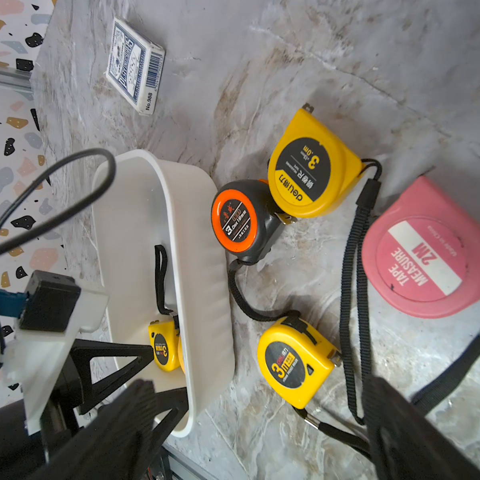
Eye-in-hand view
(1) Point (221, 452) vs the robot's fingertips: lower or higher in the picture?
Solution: Lower.
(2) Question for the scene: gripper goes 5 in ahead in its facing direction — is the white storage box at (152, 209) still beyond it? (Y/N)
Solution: Y.
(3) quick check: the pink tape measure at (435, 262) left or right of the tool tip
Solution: Right.
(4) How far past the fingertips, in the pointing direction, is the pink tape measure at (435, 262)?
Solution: 5.3 cm.
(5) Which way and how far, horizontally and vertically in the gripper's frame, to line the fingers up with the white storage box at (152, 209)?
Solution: Left 13.9 cm / down 3.3 cm.
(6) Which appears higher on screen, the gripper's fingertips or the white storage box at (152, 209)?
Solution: The white storage box at (152, 209).
